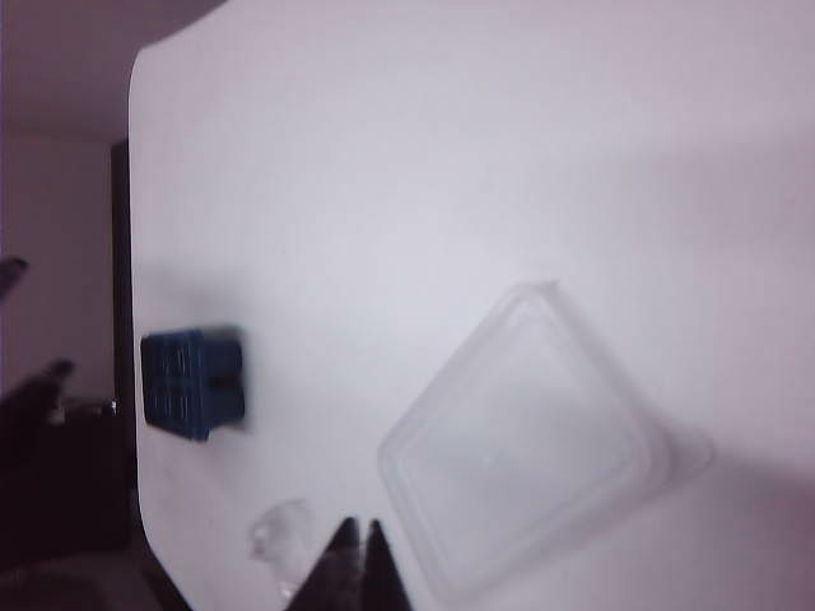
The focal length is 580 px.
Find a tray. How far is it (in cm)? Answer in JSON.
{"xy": [191, 383], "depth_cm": 34.9}
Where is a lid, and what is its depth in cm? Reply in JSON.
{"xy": [535, 446], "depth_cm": 18.9}
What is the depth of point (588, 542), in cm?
17.4
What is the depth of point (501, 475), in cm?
20.1
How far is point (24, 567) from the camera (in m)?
1.471
